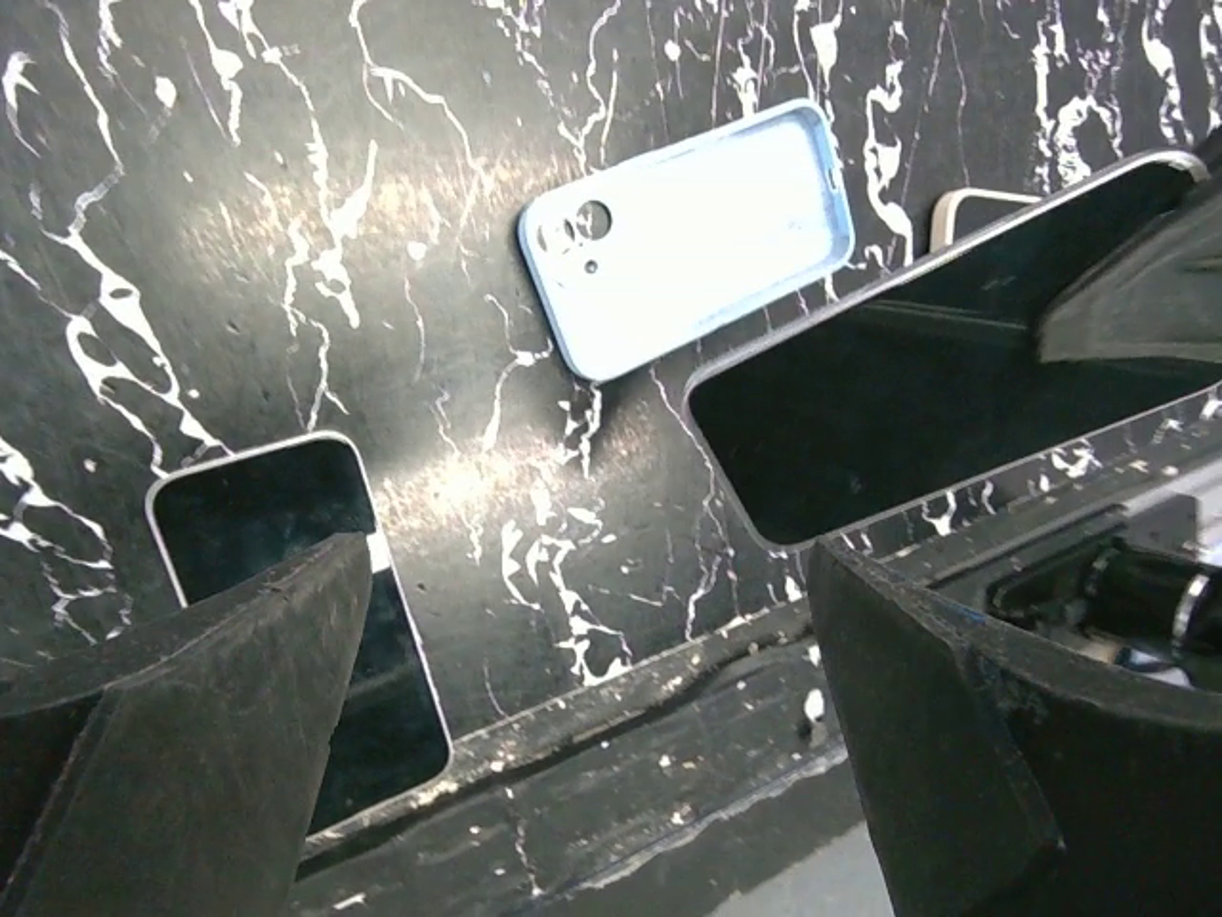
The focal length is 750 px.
Let me know whether the light blue phone case at (688, 234) exceeds 15cm in width.
=> No.
